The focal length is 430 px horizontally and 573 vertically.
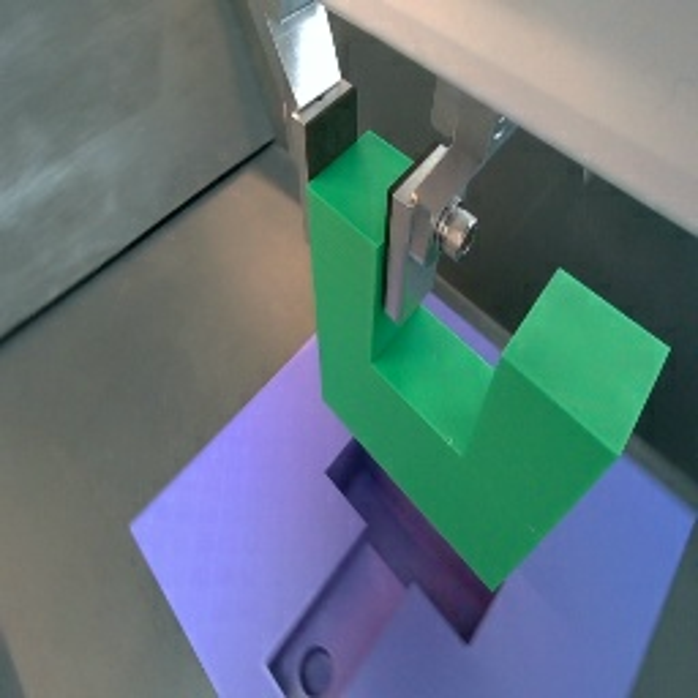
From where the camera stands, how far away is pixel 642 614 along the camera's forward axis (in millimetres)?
216

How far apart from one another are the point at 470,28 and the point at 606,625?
0.235 meters

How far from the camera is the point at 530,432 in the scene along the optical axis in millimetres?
114

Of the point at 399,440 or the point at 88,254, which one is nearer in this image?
the point at 399,440

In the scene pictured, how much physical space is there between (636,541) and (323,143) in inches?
9.22

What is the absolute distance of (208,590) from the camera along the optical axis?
0.745 ft

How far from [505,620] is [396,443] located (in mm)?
105

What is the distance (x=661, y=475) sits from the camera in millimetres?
306

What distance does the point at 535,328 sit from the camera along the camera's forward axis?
0.111 meters

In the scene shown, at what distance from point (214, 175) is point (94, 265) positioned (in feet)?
0.462

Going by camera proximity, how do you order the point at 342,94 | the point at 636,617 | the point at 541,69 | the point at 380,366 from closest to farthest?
1. the point at 541,69
2. the point at 342,94
3. the point at 380,366
4. the point at 636,617

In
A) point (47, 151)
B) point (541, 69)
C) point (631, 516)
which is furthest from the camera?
point (47, 151)

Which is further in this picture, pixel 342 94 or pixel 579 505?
pixel 579 505

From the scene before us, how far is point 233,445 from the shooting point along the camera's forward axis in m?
0.266

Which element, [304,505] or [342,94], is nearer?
[342,94]

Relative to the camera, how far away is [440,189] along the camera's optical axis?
110 mm

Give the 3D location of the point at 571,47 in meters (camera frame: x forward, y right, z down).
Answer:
(0.060, 0.033, -0.032)

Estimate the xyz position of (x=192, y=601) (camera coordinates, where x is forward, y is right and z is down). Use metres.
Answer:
(0.224, -0.079, 0.101)

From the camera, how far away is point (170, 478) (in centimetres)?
31.4

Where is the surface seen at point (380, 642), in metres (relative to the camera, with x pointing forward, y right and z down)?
(0.214, 0.020, 0.112)

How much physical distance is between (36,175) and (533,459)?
45.0 centimetres

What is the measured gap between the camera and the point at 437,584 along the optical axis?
0.266 metres

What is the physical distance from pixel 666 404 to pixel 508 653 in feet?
0.631
